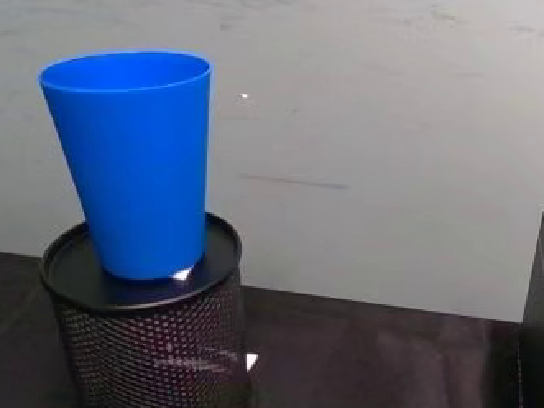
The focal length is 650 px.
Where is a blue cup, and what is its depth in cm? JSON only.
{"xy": [130, 111], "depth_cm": 22.3}
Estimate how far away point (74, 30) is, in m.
0.67
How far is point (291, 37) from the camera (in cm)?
62.1
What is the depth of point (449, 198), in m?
0.67
